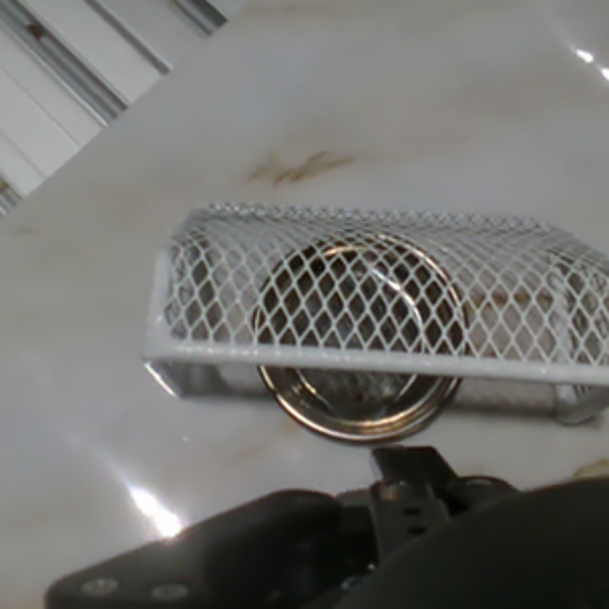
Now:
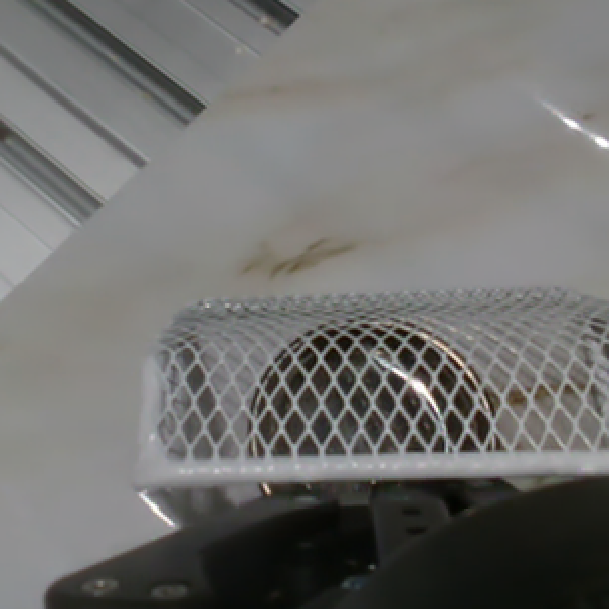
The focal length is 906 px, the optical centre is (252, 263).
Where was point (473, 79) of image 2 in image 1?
[477, 9]
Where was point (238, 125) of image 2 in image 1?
[255, 40]
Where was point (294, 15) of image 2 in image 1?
out of view
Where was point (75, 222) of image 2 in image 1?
[102, 121]
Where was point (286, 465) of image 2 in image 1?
[268, 351]
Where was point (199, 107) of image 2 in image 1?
[221, 20]
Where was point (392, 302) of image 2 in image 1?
[383, 219]
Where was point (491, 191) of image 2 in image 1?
[482, 118]
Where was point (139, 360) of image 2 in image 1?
[152, 253]
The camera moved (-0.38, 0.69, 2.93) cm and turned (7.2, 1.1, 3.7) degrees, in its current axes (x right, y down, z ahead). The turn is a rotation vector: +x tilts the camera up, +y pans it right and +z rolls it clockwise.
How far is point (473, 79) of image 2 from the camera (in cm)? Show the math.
Same point in image 1: (477, 9)
Lens distortion: small
Corrected for the turn = (477, 9) rotated by (-7.2, -1.1, -3.7) degrees = (440, 116)
Shift in y = 116 - 79 = 37 px
Pixels from centre = 116 - 263 = -147 px
Depth = (focal length * move down - pixels from centre * move ahead) / shift = (906 * 0.69 - (-147) * 2.93) / 37 = (625.14 - (-430.71)) / 37 = 1055.85 / 37 = 28.5 cm
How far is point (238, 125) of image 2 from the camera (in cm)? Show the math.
Same point in image 1: (255, 40)
Lens distortion: small
Corrected for the turn = (255, 40) rotated by (-7.2, -1.1, -3.7) degrees = (227, 158)
Shift in y = 158 - 125 = 33 px
Pixels from centre = 158 - 263 = -105 px
Depth = (focal length * move down - pixels from centre * move ahead) / shift = (906 * 0.69 - (-105) * 2.93) / 33 = (625.14 - (-307.65)) / 33 = 932.79 / 33 = 28.3 cm
